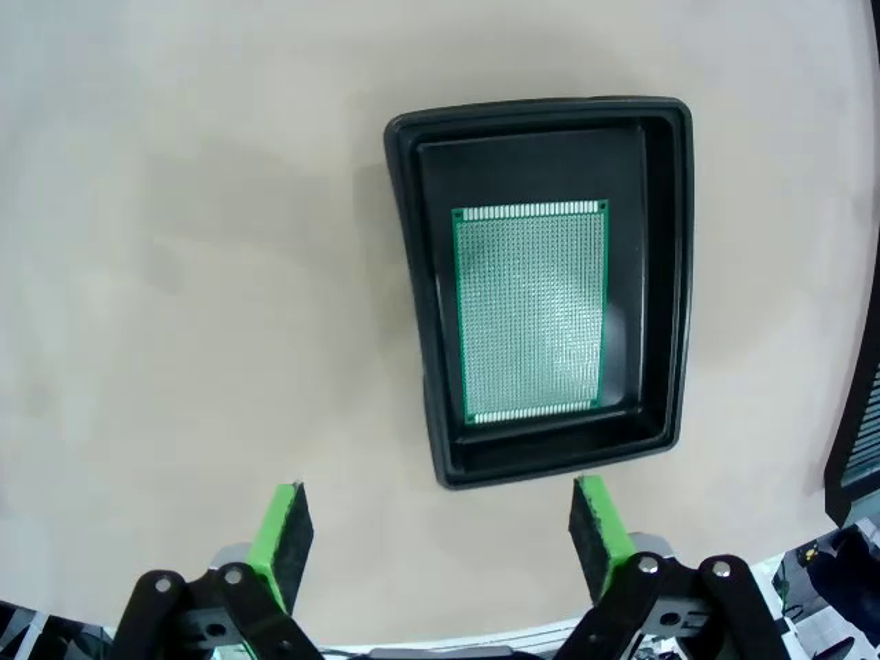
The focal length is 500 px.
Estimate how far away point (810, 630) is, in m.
2.02
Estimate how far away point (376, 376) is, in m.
0.27
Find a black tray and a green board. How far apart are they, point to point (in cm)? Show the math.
Black tray: at (619, 150), depth ~ 22.5 cm
Green board: at (530, 260), depth ~ 24.5 cm
Offset in the image plane ~ 7.0 cm
Depth offset = 24.5 - 22.5 = 2.0 cm
Total distance = sqrt(offset in the image plane**2 + depth offset**2) = sqrt(7.0**2 + 2.0**2) = 7.3 cm
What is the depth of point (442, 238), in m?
0.24
